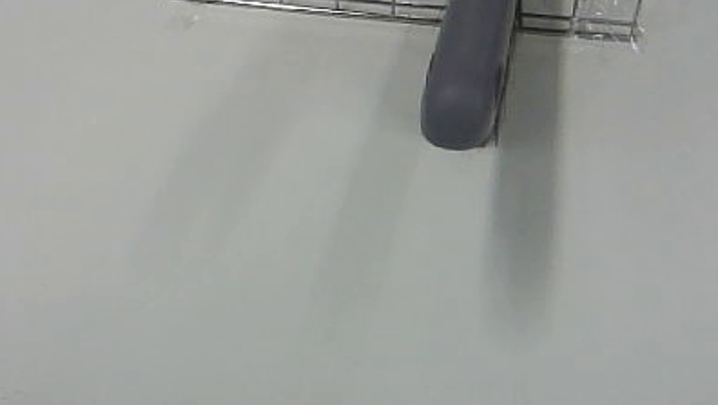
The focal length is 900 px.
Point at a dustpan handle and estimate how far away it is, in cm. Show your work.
Location: (468, 64)
Opposite edges: (446, 11), (514, 24)
Apparent span = sqrt((514 - 446)**2 + (24 - 11)**2) = 69 px
Physical span ~ 2.7 cm
Depth = focal length * physical span / apparent span = 900 * 2.7 / 69 = 35.2 cm
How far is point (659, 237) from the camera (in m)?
0.450
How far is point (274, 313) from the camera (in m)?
0.427
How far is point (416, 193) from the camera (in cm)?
47.4
